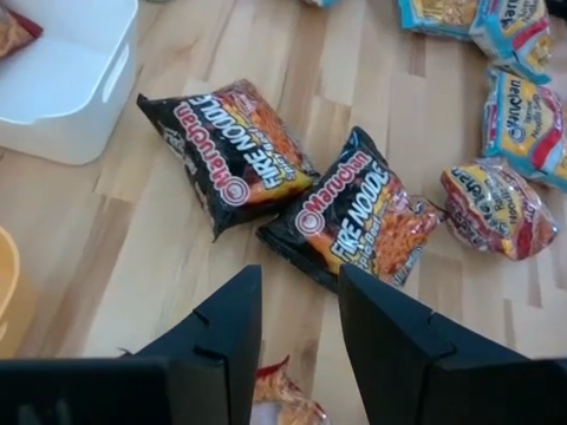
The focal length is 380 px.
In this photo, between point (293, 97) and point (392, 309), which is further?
point (293, 97)

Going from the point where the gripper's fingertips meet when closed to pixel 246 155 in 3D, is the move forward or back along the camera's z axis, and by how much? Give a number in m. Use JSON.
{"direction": "forward", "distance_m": 0.202}

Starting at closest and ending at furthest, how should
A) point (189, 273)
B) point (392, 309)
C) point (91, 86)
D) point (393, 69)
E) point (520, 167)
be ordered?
point (392, 309)
point (189, 273)
point (91, 86)
point (520, 167)
point (393, 69)

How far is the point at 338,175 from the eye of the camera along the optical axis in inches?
13.11

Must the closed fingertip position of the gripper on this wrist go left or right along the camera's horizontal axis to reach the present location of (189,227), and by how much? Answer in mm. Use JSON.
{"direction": "left", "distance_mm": 86}

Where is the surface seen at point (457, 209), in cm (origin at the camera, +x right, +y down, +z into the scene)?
(16.7, -0.3, 37.6)

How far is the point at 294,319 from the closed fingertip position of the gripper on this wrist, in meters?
0.22

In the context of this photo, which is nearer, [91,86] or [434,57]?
[91,86]

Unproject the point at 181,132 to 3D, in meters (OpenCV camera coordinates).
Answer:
(-0.084, -0.065, 0.311)

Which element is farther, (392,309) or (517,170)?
(517,170)

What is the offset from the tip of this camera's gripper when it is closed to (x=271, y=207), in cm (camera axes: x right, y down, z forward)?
(-1.6, -2.5, 21.6)

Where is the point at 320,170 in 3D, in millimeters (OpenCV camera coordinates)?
(36, -42, 385)

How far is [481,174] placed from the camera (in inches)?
14.93

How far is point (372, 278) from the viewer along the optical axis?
9.6 centimetres

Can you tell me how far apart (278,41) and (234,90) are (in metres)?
0.14

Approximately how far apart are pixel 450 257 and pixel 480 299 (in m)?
0.05

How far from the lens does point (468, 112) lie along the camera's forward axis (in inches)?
18.85

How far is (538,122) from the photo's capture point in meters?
0.44

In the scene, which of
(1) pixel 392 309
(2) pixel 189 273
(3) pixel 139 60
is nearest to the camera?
(1) pixel 392 309

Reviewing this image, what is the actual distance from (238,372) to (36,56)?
397 mm

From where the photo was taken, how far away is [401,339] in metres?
0.07

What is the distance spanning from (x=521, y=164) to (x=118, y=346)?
1.423 feet

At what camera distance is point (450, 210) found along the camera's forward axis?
1.261 feet

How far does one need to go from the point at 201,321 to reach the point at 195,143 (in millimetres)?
255

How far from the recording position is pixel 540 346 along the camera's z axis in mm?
370

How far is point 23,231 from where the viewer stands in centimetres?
28.8

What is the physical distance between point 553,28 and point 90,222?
71.3 centimetres
